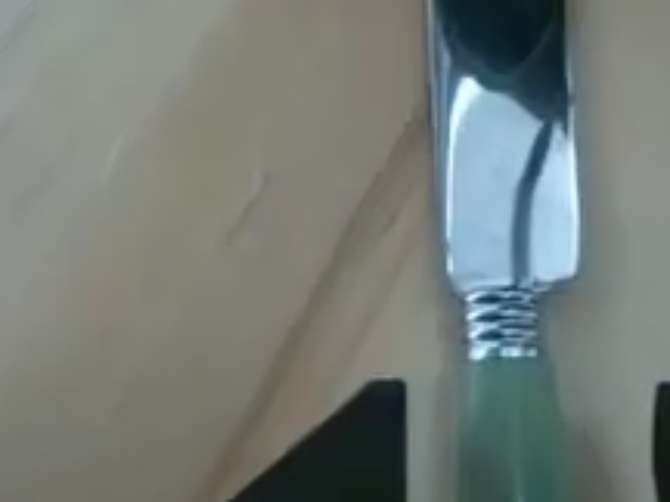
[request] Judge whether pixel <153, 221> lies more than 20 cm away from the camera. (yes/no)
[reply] no
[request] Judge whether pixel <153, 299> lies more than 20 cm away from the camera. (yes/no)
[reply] no
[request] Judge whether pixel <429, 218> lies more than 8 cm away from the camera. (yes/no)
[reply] yes
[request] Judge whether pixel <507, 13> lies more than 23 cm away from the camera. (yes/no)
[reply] no
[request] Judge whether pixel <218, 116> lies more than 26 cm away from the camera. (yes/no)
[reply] no
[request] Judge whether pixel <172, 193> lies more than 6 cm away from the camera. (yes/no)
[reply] yes
